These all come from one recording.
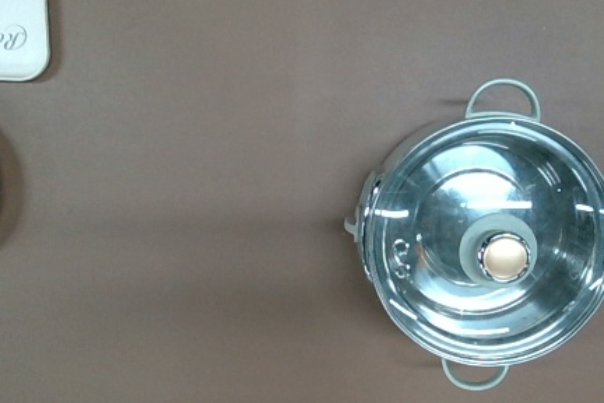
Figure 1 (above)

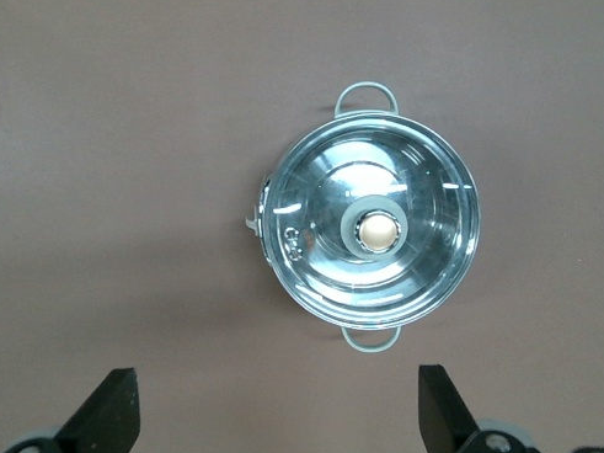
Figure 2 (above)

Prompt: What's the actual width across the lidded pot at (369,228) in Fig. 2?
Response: 0.239 m

